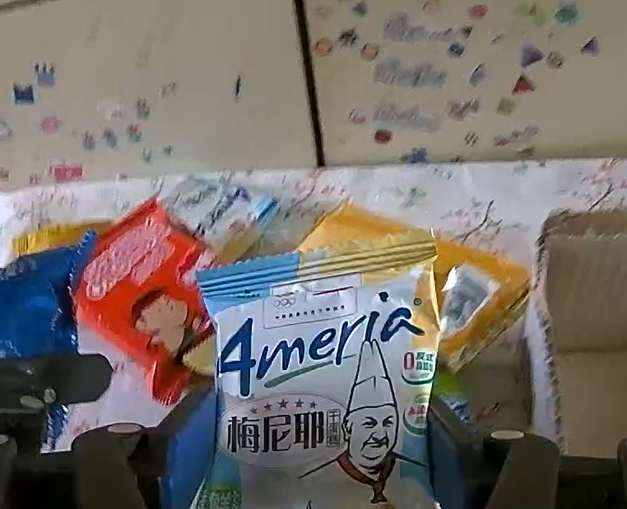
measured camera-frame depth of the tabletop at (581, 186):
37 cm.
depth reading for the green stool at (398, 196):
No green stool in this image.
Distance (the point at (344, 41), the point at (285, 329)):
26 cm.
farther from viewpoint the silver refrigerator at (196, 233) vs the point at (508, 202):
Not visible.
